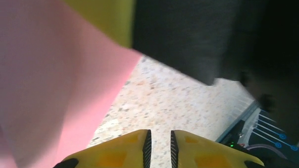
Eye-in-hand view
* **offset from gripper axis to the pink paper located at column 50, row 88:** left: 50mm, then up: 25mm
